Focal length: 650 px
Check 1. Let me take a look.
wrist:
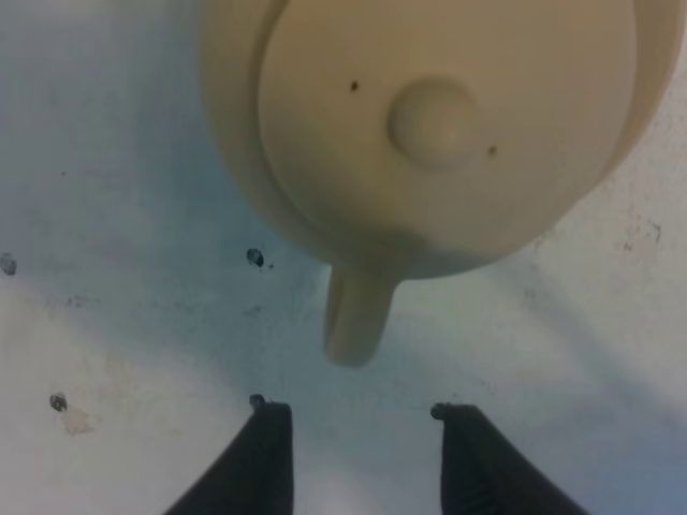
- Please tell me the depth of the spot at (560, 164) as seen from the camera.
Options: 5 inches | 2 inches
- 5 inches
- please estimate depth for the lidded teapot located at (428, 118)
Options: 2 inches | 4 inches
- 4 inches
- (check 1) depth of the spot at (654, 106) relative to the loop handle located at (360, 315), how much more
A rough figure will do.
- 1 inch.
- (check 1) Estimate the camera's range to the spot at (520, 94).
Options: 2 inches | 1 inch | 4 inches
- 4 inches
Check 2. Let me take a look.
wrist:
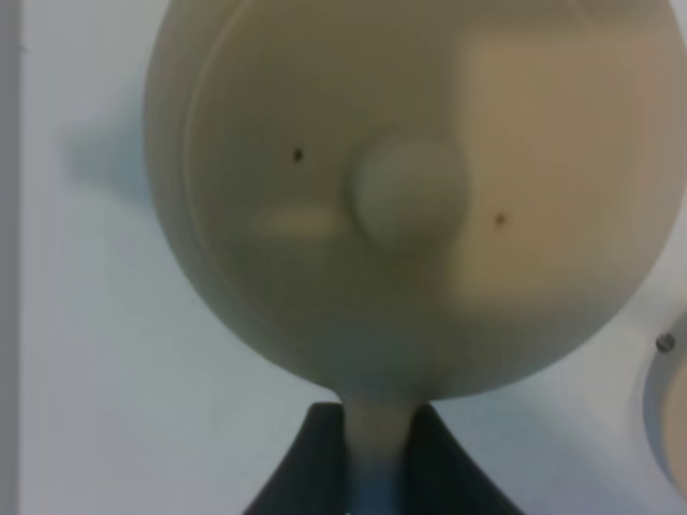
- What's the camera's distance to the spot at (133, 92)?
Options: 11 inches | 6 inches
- 11 inches
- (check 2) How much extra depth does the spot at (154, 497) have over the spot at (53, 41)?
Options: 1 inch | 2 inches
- 2 inches
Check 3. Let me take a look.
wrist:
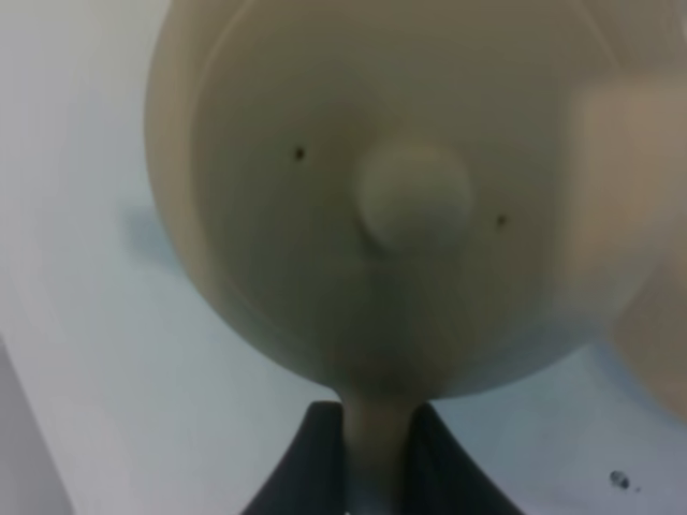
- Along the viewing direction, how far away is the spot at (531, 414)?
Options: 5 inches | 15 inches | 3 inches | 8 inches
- 8 inches
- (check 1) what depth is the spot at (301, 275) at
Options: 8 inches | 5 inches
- 8 inches
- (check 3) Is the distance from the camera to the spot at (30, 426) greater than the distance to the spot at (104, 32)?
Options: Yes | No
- Yes
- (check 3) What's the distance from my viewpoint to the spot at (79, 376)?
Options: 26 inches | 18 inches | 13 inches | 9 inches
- 13 inches
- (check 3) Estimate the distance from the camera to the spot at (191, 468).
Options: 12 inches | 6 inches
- 12 inches
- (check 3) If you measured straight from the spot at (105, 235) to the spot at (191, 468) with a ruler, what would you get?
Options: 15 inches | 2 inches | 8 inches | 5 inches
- 5 inches
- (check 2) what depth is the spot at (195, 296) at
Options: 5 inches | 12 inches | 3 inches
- 12 inches
